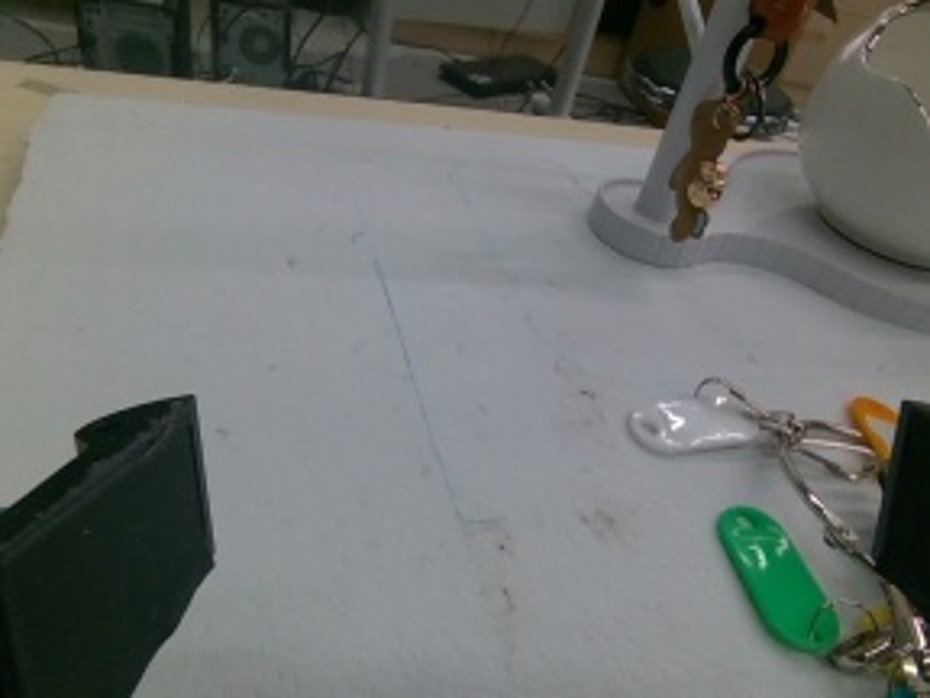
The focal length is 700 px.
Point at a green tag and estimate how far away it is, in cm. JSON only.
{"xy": [786, 596], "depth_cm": 19.6}
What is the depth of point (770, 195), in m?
0.38
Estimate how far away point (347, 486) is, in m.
0.20
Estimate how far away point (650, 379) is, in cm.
26.3
